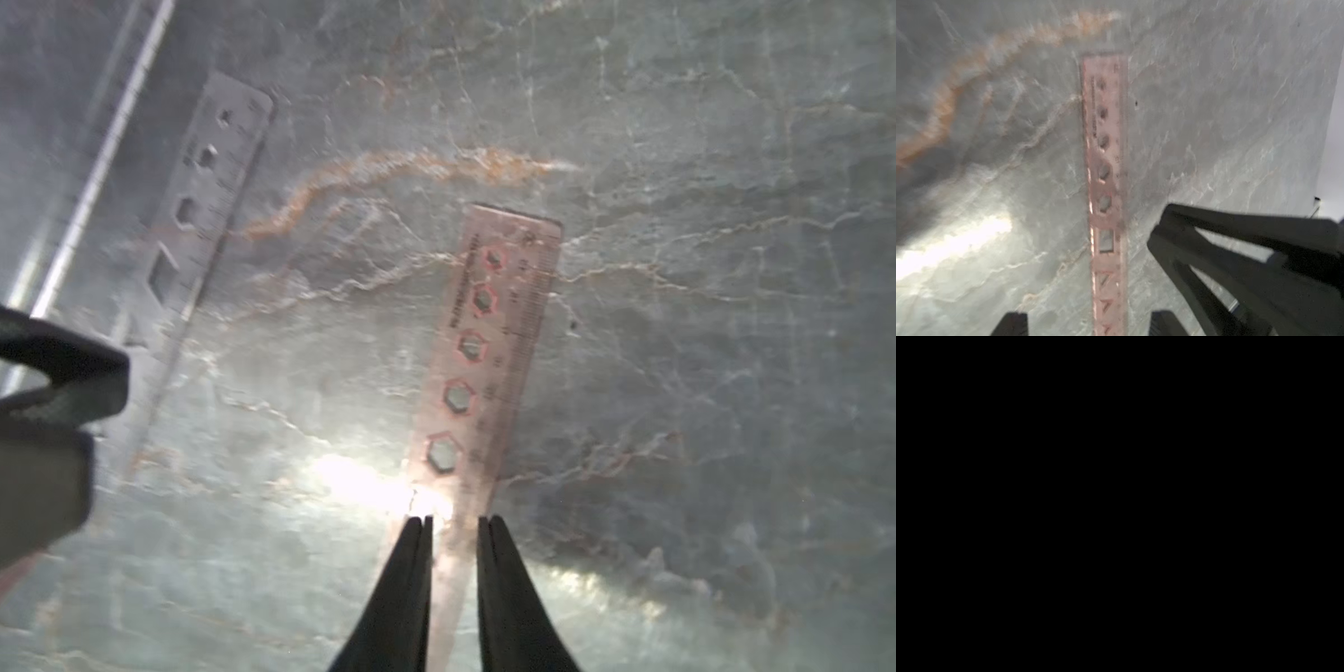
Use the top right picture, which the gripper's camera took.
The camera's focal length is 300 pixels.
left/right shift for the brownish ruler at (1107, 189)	0.014 metres to the right
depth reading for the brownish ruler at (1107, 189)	0.176 metres
